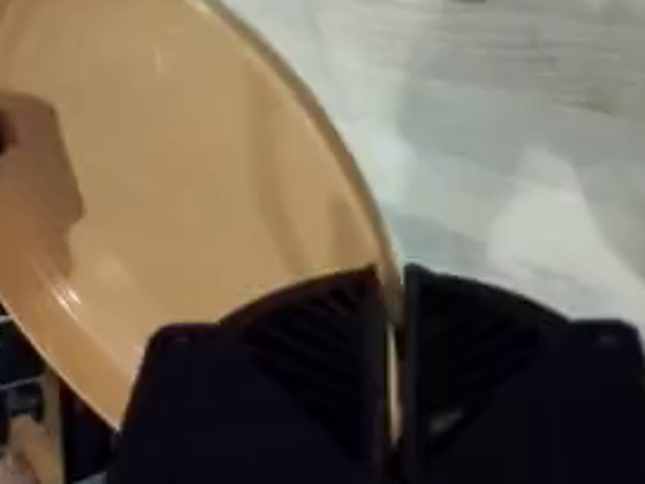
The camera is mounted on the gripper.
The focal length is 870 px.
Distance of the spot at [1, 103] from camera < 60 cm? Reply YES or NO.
YES.
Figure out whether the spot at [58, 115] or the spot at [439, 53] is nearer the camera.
The spot at [58, 115].
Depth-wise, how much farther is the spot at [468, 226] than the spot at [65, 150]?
25.9 cm.
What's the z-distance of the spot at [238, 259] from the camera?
22.7 cm.
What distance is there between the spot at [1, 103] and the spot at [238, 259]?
9.2 cm.
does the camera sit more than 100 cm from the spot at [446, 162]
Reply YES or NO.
NO.
